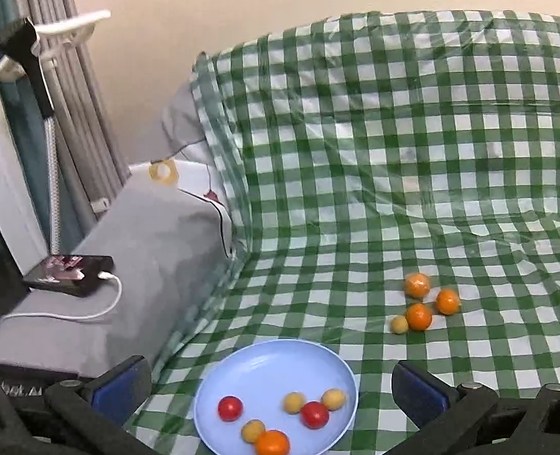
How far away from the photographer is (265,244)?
0.778 meters

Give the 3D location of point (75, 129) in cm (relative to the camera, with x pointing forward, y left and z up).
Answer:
(85.3, 51.6, 26.4)

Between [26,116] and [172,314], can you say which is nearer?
[172,314]

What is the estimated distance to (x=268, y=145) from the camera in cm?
77.1

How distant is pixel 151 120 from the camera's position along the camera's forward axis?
1.076 m

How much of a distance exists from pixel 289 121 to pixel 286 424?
56.6 cm

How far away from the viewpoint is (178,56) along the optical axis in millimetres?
959

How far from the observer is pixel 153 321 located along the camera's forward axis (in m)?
0.506

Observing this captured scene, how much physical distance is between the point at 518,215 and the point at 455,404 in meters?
0.723

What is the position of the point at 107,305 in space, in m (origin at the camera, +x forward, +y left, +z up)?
(0.438, 0.217, -0.094)

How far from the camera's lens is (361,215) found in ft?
2.434

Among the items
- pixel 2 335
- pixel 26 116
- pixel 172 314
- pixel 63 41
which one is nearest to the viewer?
pixel 2 335

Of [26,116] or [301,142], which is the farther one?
[26,116]

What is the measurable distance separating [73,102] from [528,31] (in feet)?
3.690

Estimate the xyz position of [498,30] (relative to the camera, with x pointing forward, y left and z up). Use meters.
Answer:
(0.592, -0.428, 0.404)

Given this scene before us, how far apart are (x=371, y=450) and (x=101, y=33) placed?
1226mm

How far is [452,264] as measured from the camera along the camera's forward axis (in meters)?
0.607

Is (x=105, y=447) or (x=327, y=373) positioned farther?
(x=327, y=373)

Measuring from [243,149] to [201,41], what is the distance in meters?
0.390

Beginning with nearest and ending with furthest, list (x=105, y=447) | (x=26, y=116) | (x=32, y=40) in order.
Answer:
(x=105, y=447)
(x=32, y=40)
(x=26, y=116)

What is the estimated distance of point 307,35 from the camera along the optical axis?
2.334 feet

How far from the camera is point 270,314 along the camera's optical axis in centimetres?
57.3

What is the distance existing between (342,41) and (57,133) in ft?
2.243
